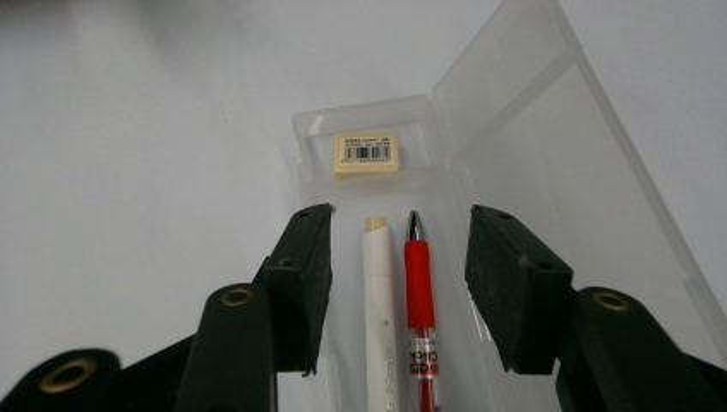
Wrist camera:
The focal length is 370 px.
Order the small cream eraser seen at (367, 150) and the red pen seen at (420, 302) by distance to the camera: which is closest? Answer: The red pen
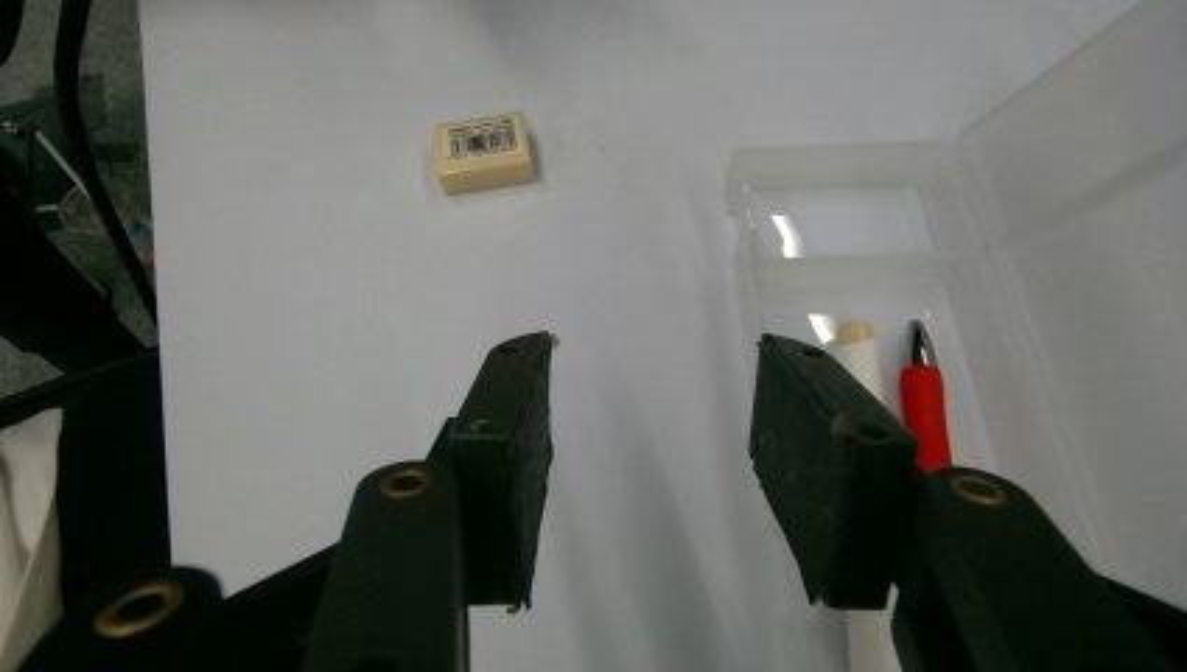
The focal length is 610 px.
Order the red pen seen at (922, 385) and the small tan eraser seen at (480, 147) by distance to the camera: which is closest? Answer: The red pen
